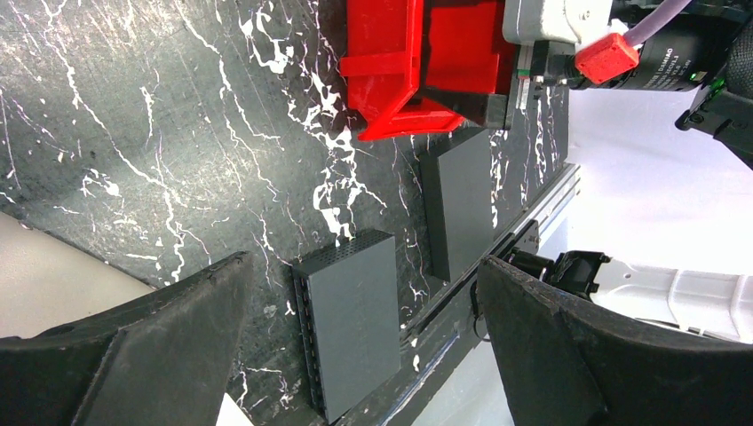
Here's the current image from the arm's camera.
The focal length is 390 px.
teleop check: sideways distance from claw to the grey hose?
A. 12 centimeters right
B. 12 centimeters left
A.
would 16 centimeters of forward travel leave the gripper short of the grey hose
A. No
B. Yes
A.
